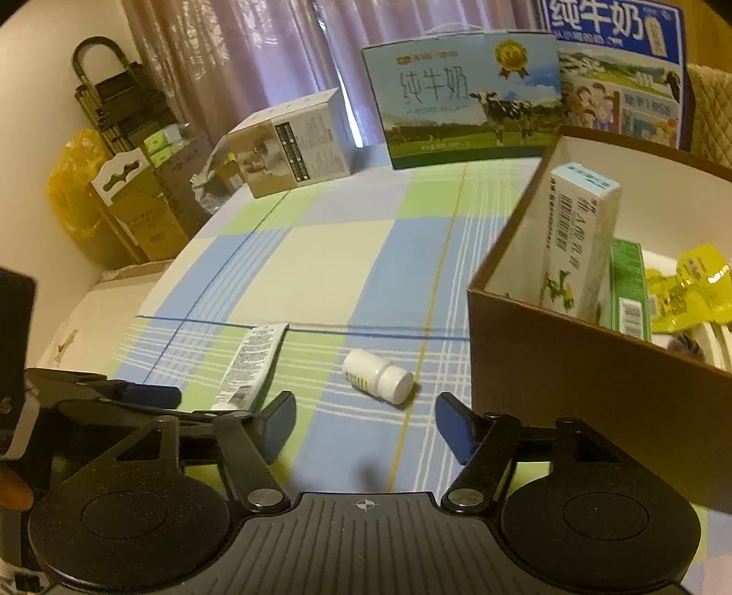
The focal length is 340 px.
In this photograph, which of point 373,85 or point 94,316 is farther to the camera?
point 94,316

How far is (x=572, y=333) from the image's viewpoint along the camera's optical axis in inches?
4.27

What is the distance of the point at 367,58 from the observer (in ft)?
1.22

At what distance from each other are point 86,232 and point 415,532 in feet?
5.53

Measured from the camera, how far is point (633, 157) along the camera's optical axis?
0.21m

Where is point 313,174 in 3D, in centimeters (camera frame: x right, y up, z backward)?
(-8.6, 23.6, -52.9)

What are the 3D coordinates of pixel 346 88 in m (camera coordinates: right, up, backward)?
(-0.081, 0.972, -1.225)

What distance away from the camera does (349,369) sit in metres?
0.25

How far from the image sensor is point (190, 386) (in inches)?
11.95

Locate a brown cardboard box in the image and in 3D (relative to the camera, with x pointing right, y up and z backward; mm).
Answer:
[572, 357], at (81, -16, -116)

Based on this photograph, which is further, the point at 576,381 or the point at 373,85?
the point at 373,85

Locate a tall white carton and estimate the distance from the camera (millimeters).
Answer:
(579, 238), 167 millimeters

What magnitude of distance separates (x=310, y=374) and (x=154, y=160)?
142.7 centimetres

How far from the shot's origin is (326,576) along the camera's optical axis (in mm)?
39

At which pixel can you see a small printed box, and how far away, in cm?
[293, 147], 49.2 cm

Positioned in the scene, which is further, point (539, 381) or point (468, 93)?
point (468, 93)

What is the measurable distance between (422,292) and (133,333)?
383 millimetres

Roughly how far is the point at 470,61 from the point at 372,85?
143mm

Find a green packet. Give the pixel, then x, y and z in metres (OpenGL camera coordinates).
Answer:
[630,293], at (0.173, 0.016, -0.175)

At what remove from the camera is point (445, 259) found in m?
0.33

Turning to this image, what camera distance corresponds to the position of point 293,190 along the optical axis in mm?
548
